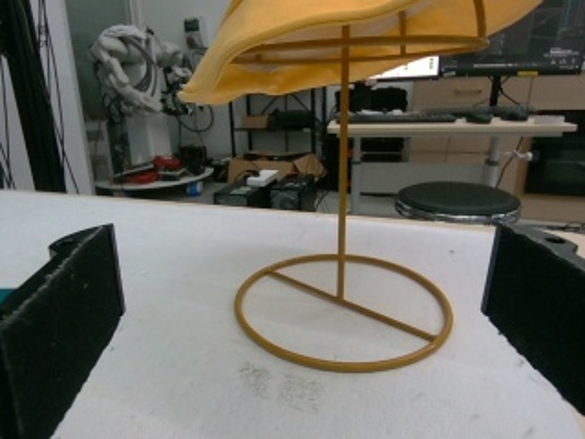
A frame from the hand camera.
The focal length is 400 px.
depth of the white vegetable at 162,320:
White vegetable not visible
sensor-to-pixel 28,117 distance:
51.0 inches
